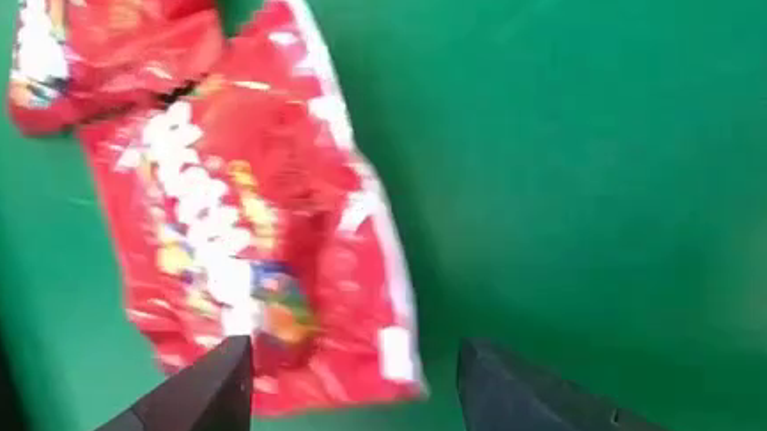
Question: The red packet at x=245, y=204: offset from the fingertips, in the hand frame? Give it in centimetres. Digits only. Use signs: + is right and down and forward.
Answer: -2.4, -2.6, 1.9

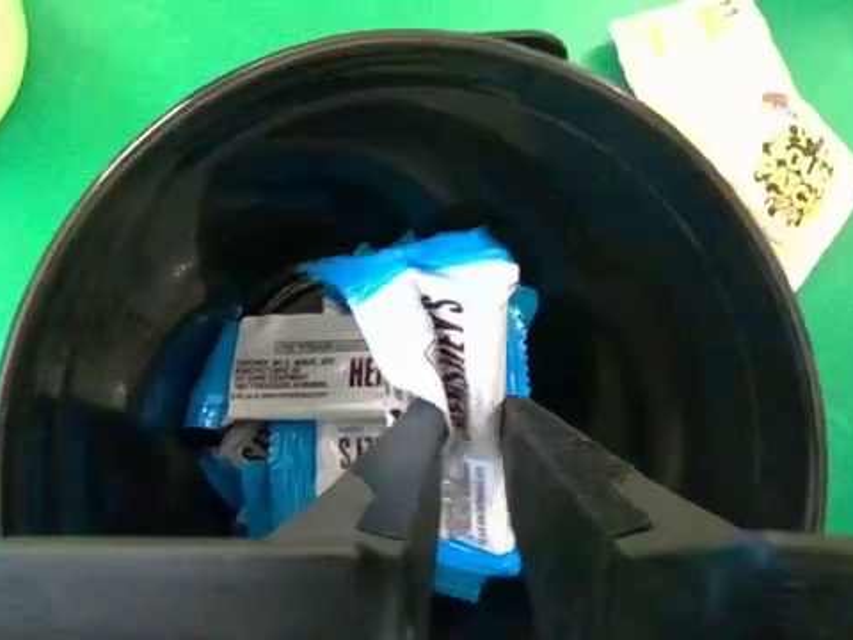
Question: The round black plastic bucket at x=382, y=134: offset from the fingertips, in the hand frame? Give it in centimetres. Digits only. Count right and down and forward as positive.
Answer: -2.0, -5.2, 3.8

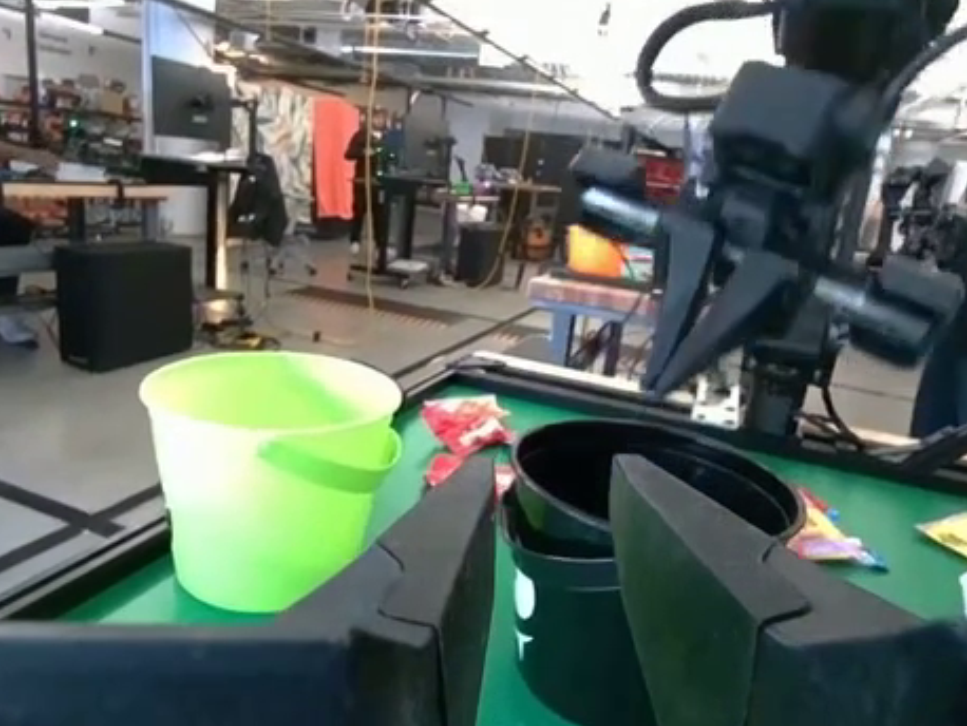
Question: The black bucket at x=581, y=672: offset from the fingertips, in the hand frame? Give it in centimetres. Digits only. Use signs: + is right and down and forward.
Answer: 2.7, 18.0, 15.1

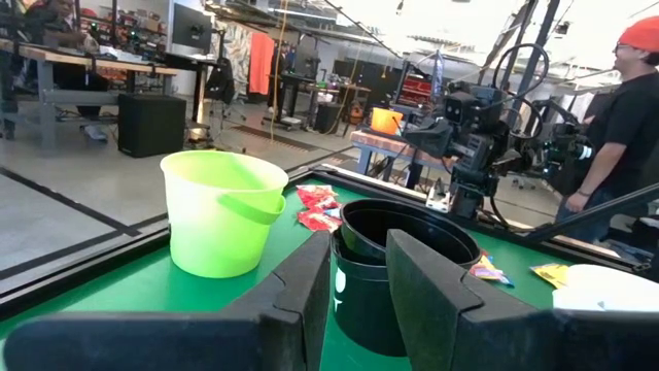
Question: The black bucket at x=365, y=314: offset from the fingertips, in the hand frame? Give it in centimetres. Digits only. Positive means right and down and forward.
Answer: 2.0, 16.2, 15.7

